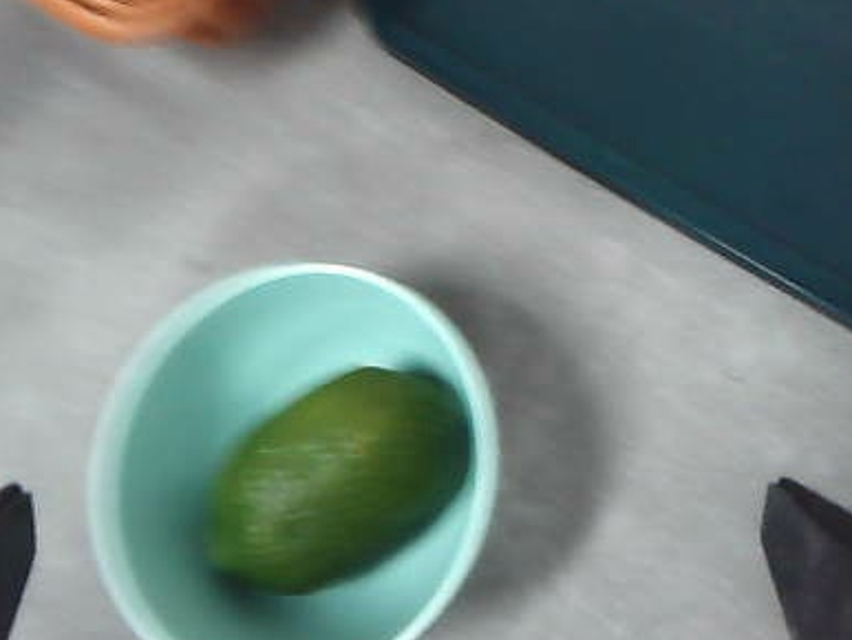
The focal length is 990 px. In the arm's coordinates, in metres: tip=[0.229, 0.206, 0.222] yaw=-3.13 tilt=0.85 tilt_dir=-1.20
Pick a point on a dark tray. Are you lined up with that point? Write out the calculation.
Dark tray: at (784, 7)
Spot straight below the gripper: (637, 628)
Offset right in the picture ≈ 0.066 m
Offset up in the picture ≈ 0.195 m
Picture right, in the arm's axes = (cos(yaw), sin(yaw)) = (cos(-3.13), sin(-3.13)) = (-1.000, -0.012)
Picture up, in the arm's axes = (-sin(yaw), cos(yaw)) = (0.012, -1.000)
Move = offset right × picture right + offset up × picture up = 0.066 × (-1.000, -0.012) + 0.195 × (0.012, -1.000) = (-0.064, -0.196) m
New position = tip + move = (0.229, 0.206) + (-0.064, -0.196) = (0.165, 0.010) m
Length of the move = √((-0.064)² + (-0.196)²) = 0.206 m
Lined up (within 0.02 m)? 0.206 ≥ 0.02, so no
